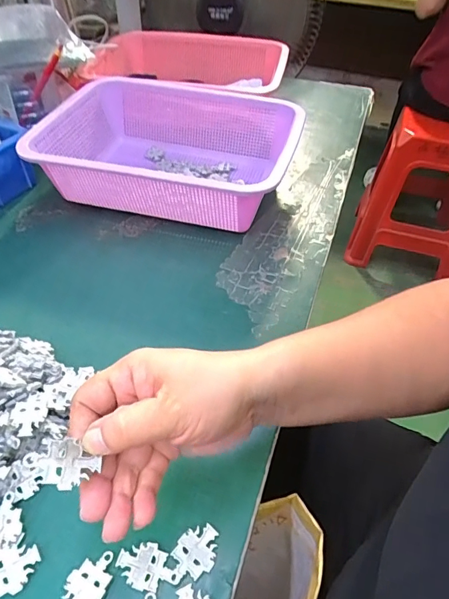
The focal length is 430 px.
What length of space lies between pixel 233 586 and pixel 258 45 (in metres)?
0.741

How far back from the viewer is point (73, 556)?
270 mm

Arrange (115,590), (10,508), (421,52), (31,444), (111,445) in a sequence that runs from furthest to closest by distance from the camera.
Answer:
1. (421,52)
2. (31,444)
3. (10,508)
4. (115,590)
5. (111,445)

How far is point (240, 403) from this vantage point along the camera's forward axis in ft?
0.785

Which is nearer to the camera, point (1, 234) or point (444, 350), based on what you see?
point (444, 350)

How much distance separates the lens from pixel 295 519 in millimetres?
438

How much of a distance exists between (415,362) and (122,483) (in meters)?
0.203

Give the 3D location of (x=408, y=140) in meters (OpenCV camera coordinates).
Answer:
(0.554, -0.476, 1.280)

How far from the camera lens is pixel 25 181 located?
0.543 meters

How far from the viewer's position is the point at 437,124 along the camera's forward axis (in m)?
1.293

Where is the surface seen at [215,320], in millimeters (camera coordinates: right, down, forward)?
(-9, 21, 411)

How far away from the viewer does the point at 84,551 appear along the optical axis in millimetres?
271

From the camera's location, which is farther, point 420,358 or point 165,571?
point 420,358

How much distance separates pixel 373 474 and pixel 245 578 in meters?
0.225

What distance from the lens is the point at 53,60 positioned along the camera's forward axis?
534 millimetres

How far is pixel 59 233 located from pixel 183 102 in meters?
0.247

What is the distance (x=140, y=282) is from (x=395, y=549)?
322 millimetres

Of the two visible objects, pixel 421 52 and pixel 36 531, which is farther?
pixel 421 52

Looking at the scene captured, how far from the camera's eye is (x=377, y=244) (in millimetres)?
1478

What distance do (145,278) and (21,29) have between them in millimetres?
463

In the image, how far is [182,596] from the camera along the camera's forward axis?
0.255m

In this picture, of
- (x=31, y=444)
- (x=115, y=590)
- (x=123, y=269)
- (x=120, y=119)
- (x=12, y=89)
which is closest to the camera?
(x=115, y=590)

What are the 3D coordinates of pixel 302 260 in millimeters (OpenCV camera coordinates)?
(86, -42, 468)
